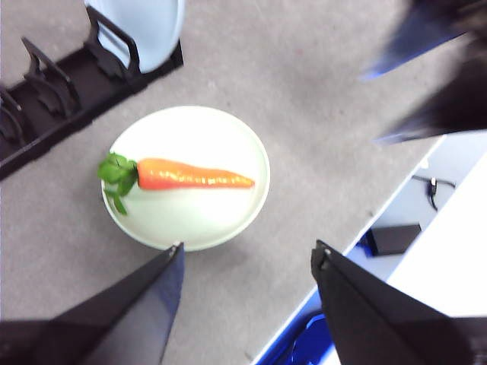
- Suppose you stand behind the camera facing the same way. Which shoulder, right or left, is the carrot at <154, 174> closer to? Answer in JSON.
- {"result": "left"}
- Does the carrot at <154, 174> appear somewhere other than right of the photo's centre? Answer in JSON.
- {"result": "yes"}
